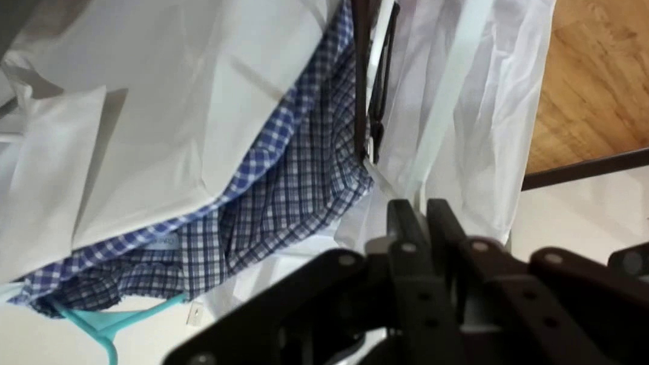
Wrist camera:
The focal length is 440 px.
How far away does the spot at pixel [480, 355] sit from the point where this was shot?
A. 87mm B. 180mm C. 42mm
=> A
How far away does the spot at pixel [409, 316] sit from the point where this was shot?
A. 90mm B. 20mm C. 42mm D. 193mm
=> A
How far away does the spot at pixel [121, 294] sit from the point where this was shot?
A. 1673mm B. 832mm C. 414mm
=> C
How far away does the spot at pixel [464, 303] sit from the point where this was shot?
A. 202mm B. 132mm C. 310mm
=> B
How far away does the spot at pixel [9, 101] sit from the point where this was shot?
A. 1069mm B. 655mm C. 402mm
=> C
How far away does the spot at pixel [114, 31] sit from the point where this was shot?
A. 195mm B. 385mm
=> B
